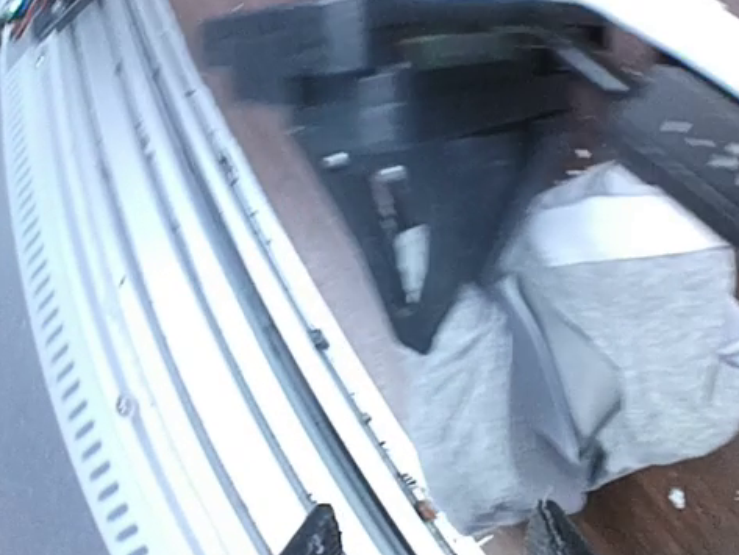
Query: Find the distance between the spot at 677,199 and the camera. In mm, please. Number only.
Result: 76
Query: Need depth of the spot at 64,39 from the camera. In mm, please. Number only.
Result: 328
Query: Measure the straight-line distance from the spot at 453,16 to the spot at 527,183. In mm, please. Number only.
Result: 54
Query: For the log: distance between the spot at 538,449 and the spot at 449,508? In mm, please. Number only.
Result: 30
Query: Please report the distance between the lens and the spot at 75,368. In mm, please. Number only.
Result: 243
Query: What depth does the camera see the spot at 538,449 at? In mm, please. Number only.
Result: 137
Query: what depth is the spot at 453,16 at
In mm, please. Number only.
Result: 89
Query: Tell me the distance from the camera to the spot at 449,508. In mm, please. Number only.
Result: 136
